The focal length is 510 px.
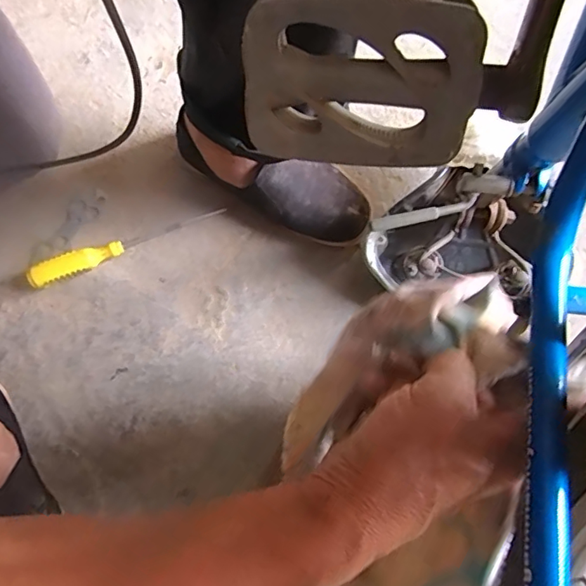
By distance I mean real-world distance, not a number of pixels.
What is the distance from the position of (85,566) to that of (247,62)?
0.205 metres

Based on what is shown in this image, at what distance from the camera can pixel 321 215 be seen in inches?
22.73

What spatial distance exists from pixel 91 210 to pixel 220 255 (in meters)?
0.174

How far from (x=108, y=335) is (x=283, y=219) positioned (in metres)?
0.242

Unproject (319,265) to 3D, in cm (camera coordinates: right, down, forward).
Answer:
(3.2, -3.3, 60.4)

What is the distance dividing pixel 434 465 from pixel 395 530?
0.105 ft

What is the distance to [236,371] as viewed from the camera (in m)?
0.569

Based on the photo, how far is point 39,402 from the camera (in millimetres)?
561

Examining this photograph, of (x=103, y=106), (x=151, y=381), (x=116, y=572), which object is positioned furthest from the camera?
(x=103, y=106)

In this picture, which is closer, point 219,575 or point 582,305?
point 219,575

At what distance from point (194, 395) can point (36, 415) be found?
0.173 meters

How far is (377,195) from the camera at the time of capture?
0.637 metres

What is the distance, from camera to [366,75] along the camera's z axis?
0.700 feet

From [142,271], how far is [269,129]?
41.8 cm

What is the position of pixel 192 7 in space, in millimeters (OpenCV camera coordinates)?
(-73, -208, 368)

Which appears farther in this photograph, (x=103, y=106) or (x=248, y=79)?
(x=103, y=106)

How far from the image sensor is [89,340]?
0.582 metres

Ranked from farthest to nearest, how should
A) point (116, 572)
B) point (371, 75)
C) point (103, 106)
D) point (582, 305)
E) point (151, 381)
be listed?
point (103, 106), point (151, 381), point (582, 305), point (371, 75), point (116, 572)

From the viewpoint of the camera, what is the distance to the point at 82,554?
191 millimetres

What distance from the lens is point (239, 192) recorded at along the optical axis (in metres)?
0.591

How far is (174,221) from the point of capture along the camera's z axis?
620 mm

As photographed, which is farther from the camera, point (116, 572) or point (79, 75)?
point (79, 75)

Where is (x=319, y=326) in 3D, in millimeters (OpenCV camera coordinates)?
(31, 38, 578)
